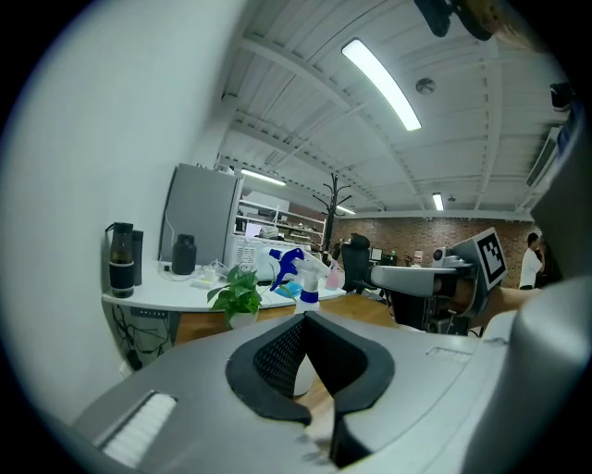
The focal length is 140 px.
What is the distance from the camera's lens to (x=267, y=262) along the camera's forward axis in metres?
0.760

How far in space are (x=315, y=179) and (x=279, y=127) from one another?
1.613 m

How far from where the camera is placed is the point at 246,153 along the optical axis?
2596 millimetres

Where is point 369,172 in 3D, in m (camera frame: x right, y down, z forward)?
(1.501, -1.347, 2.536)

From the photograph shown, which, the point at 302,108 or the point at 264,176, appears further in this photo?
the point at 264,176

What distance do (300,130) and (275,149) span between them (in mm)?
562

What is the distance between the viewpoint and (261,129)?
192.1 centimetres

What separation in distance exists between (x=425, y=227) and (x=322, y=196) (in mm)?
3040

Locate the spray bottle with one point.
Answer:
(302, 277)

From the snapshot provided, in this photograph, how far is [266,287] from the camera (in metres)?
0.719

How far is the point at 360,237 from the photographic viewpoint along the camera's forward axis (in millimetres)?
1395

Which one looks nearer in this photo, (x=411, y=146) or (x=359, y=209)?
(x=411, y=146)

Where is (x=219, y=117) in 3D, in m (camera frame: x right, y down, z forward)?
(-0.933, -1.468, 1.250)

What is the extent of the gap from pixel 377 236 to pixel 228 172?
168.73 inches

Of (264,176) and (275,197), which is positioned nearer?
(264,176)

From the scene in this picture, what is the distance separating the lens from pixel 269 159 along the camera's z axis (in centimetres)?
273.9

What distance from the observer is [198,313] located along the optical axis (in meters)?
0.390

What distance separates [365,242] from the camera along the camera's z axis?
1.390 meters
